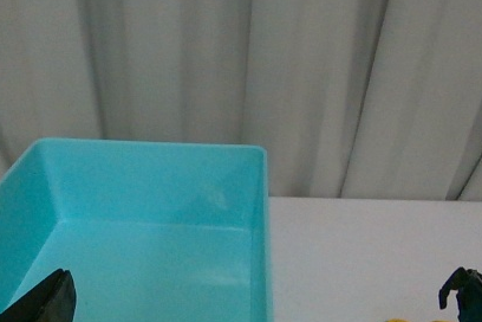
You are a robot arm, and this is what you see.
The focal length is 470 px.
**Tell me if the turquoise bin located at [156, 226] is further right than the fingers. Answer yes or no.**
no

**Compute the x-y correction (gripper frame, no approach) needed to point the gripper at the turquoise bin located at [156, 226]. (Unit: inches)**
2.9 inches to the left and 9.7 inches down

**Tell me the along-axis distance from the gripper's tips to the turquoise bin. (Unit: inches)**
~13.8 inches

